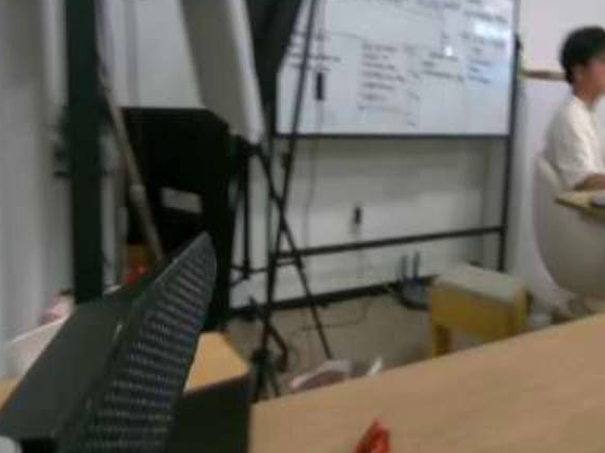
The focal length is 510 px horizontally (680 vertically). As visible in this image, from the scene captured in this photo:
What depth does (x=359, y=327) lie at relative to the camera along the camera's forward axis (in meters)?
2.697

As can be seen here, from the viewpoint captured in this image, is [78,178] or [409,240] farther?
[409,240]

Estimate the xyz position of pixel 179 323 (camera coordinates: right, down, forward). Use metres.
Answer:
(-0.024, 0.014, 0.106)

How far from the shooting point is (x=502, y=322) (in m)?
1.978

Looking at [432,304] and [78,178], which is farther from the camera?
[432,304]

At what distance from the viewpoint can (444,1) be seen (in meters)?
2.575

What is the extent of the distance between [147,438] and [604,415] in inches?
24.56

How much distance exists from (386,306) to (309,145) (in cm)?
84.0

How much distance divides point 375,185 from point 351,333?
0.659 meters

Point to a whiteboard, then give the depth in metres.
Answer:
[402, 23], 2.514 metres

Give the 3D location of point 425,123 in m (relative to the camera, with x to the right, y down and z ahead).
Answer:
(0.666, -0.418, 2.697)

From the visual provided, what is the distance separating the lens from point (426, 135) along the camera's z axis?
8.903ft

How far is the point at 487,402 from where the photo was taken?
1.969 ft

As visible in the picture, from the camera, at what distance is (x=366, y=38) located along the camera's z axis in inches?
97.00

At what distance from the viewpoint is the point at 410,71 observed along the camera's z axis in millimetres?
2593

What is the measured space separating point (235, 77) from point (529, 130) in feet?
8.017

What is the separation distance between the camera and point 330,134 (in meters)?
2.486

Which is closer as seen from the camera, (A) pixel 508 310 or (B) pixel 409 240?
(A) pixel 508 310
